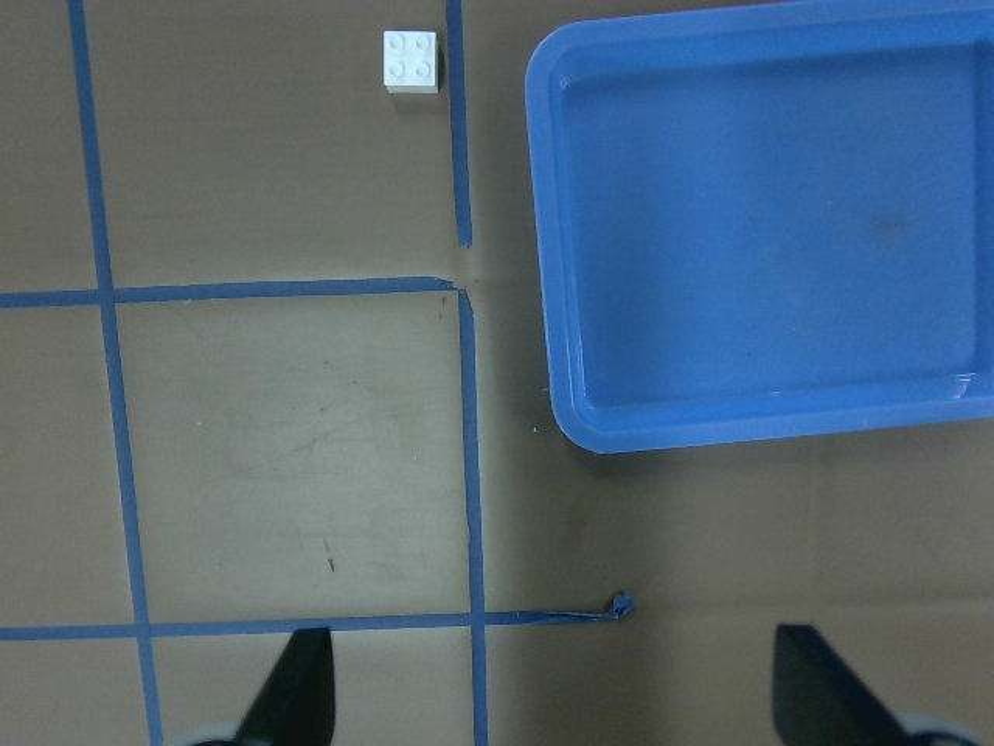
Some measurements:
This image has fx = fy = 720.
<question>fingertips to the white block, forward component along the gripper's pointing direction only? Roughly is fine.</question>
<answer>310 millimetres.</answer>
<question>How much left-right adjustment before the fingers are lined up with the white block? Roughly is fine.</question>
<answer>Left by 71 millimetres.</answer>
